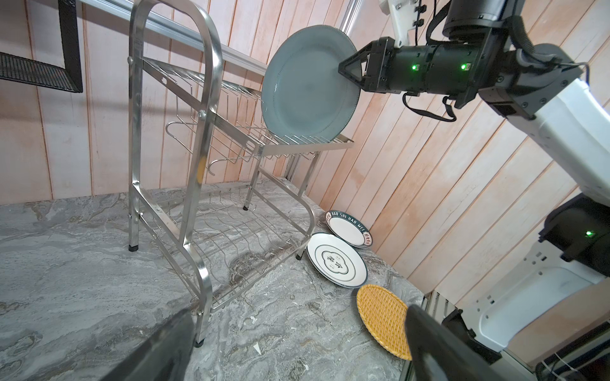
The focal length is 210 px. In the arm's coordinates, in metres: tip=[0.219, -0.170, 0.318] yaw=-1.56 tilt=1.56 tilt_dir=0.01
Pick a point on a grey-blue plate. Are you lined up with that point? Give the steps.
Grey-blue plate: at (307, 85)
Where the gripper would land if lowered straight down: below the image
Gap right in the image ≈ -0.004 m
Gap up in the image ≈ 0.421 m
Image right, in the arm's axes = (cos(yaw), sin(yaw)) = (cos(-1.56), sin(-1.56)) = (0.011, -1.000)
Image up, in the arm's axes = (-sin(yaw), cos(yaw)) = (1.000, 0.011)
Move = gap right · image right + gap up · image up = -0.004 · (0.011, -1.000) + 0.421 · (1.000, 0.011) = (0.421, 0.009) m
Goal = tip + move = (0.219, -0.170) + (0.421, 0.009) = (0.640, -0.161) m
Distance to move = √(0.421² + 0.009²) = 0.421 m
Lined up (within 0.02 m)? 0.421 ≥ 0.02, so no
